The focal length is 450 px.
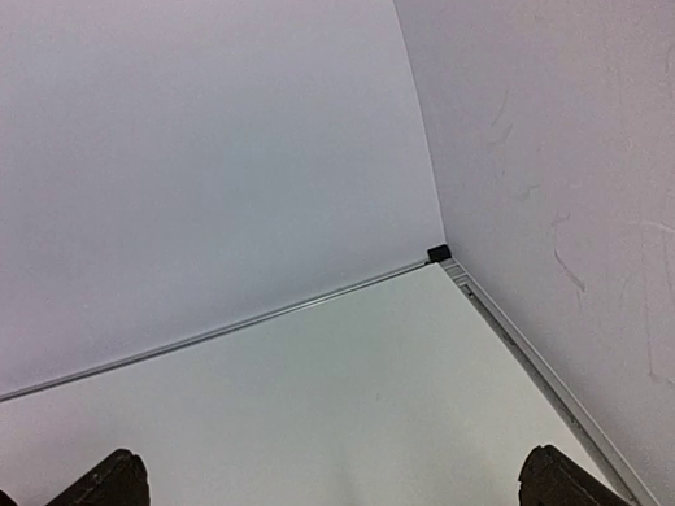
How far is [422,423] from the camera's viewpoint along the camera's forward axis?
1.221ft

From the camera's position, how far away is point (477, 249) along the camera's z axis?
522 millimetres

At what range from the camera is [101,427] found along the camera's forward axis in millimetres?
471

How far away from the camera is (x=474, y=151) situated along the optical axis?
0.444 metres

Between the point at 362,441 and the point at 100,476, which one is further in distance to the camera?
the point at 362,441

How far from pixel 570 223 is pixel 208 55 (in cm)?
43.4

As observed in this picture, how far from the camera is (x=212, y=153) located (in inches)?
21.17

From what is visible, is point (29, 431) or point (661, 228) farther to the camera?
point (29, 431)

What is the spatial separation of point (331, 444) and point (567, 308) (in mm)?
239

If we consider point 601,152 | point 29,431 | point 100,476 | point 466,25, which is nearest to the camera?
point 100,476

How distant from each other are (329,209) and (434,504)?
1.305 ft

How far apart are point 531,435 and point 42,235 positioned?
636mm

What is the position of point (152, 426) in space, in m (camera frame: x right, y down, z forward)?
(-0.211, 0.198, 0.455)

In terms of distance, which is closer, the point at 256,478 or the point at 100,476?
the point at 100,476

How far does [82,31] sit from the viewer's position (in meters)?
0.441

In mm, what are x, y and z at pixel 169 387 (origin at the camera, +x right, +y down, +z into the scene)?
(-209, 167, 515)

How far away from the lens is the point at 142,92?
0.489 m

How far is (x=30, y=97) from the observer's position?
1.506 ft

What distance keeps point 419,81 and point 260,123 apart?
20.6 cm

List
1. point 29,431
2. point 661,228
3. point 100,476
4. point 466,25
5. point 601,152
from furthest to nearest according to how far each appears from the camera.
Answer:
point 29,431 → point 466,25 → point 601,152 → point 661,228 → point 100,476

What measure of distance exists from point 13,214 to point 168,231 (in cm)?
23.6

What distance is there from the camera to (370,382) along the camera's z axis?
438 mm

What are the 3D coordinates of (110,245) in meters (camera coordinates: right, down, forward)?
(-0.311, -0.010, 0.562)
